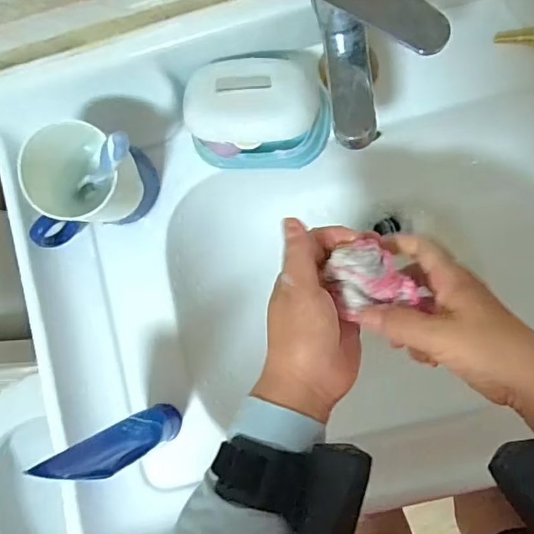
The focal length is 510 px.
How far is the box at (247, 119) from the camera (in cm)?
48.7
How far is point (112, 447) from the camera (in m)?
0.413
